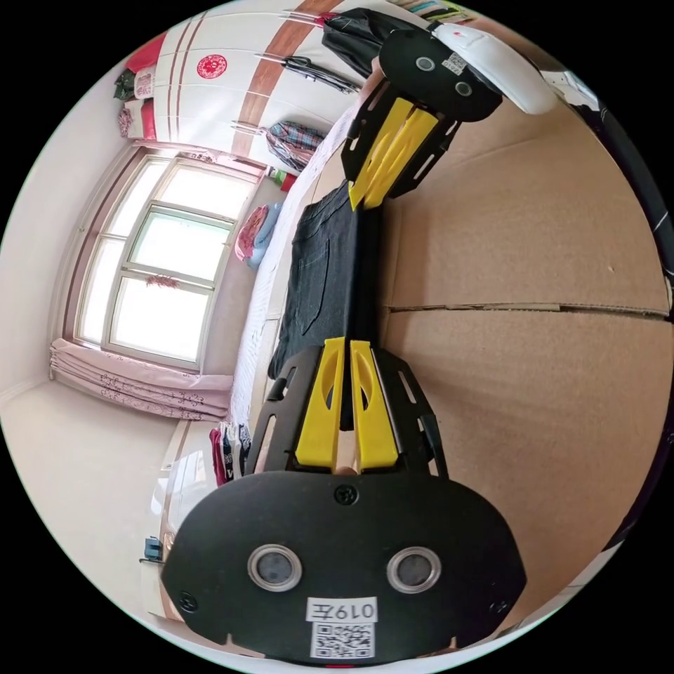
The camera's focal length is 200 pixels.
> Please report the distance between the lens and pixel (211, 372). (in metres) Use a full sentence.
From where the picture was taken, pixel (211, 372) is about 2.21 m away.
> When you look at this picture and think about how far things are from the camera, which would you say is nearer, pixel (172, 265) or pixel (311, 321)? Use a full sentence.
For pixel (172, 265) versus pixel (311, 321), closer to the camera is pixel (311, 321).
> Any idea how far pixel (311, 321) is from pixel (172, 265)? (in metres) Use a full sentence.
Measured in 3D, the distance from pixel (311, 321) to pixel (172, 265) is 3.06 m.
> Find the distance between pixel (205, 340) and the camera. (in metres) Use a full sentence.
Measured from the camera, pixel (205, 340) is 2.17 m away.
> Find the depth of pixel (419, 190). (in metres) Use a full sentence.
Pixel (419, 190) has a depth from the camera of 0.20 m.
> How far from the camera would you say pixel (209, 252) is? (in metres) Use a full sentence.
Pixel (209, 252) appears at a camera distance of 2.32 m.
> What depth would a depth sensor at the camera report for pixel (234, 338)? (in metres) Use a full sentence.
From the lens, pixel (234, 338) is about 2.34 m away.
